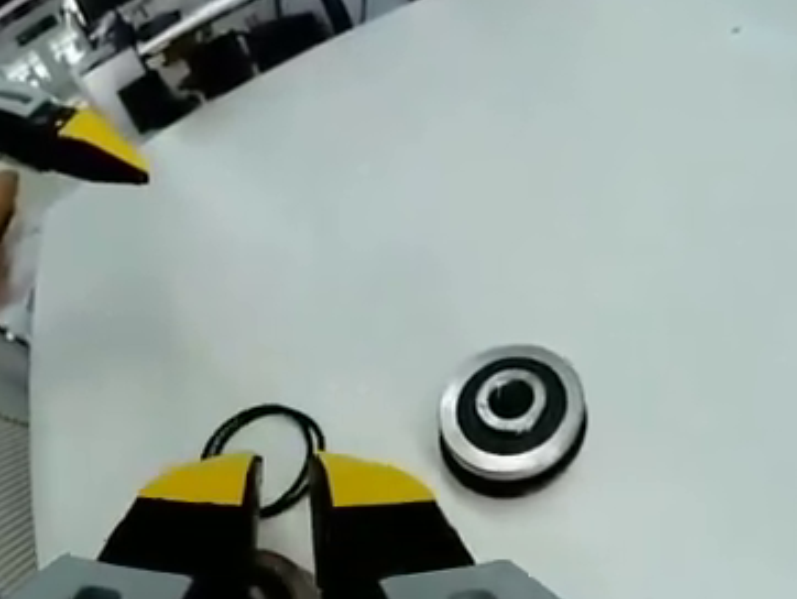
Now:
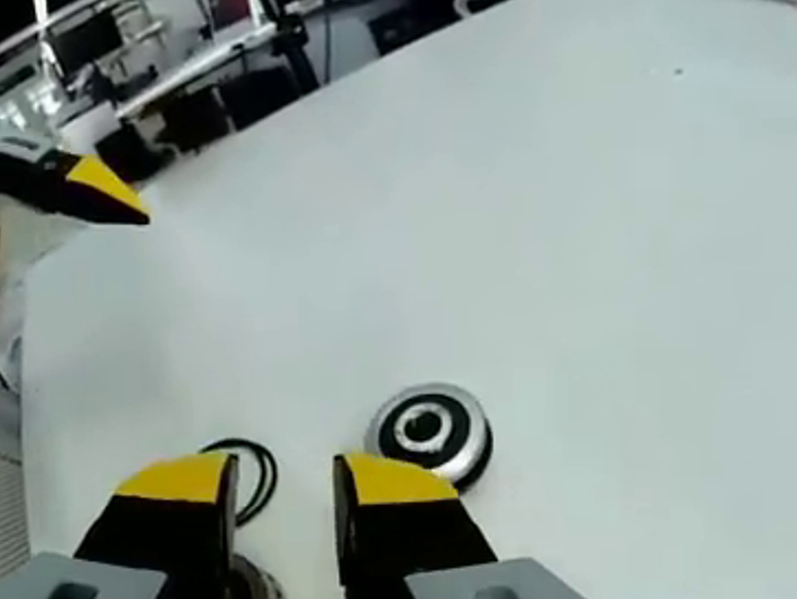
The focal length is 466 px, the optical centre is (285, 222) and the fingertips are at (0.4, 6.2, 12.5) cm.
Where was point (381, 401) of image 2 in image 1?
[447, 364]
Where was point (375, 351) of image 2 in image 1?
[405, 314]
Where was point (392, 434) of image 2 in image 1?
[474, 407]
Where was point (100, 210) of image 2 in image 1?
[96, 167]
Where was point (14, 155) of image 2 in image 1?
[6, 109]
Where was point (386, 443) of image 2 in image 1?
[465, 418]
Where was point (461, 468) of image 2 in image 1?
[555, 451]
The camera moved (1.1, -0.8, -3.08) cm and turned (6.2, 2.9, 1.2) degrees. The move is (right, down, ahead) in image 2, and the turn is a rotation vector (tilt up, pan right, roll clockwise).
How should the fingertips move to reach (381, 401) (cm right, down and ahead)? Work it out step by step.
Match in image 1: (447, 364)
Lens distortion: too large to triangulate
Depth by eye ≈ 17.8 cm
Right of the camera ≈ 3.9 cm
Down from the camera ≈ 7.3 cm
From the fingertips = (right, down, depth) - fingertips = (3.9, 7.3, 17.8) - (0.4, 6.2, 12.5) = (3.5, 1.1, 5.3) cm
If I closed now, would that point be between the fingertips? no
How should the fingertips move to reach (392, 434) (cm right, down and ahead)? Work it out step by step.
Match in image 1: (474, 407)
Lens distortion: too large to triangulate
Depth by eye ≈ 14.1 cm
Right of the camera ≈ 3.6 cm
Down from the camera ≈ 7.1 cm
From the fingertips = (right, down, depth) - fingertips = (3.6, 7.1, 14.1) - (0.4, 6.2, 12.5) = (3.2, 0.9, 1.6) cm
If I closed now, would that point be between the fingertips? no
